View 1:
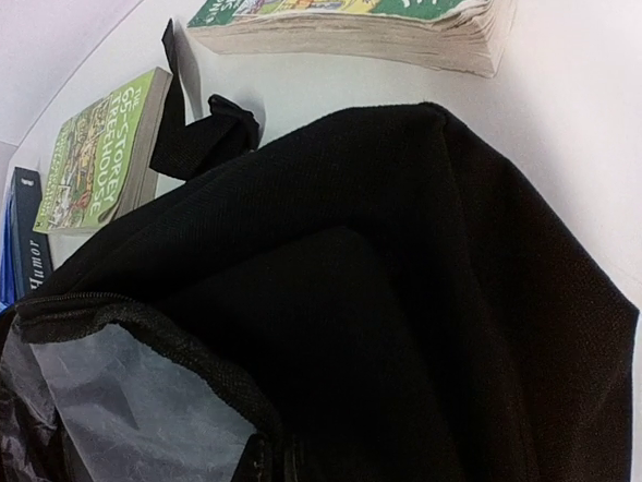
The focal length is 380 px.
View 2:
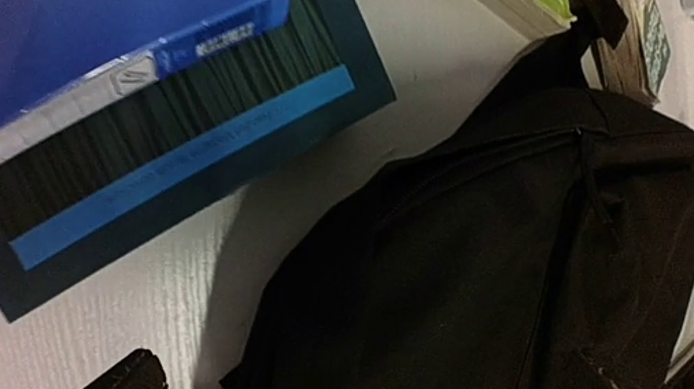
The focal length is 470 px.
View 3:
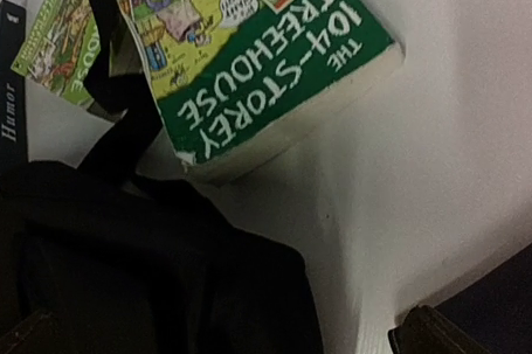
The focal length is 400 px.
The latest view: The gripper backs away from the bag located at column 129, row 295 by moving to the right.
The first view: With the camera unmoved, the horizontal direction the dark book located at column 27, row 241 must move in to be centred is right.
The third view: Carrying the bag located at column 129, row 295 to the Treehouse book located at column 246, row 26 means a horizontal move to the right in the frame.
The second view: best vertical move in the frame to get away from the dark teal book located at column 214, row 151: down
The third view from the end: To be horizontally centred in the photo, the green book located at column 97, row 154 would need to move right.
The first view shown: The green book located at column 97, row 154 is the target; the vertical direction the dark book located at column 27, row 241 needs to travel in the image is up.
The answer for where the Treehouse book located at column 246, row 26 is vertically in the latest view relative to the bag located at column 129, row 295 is up.
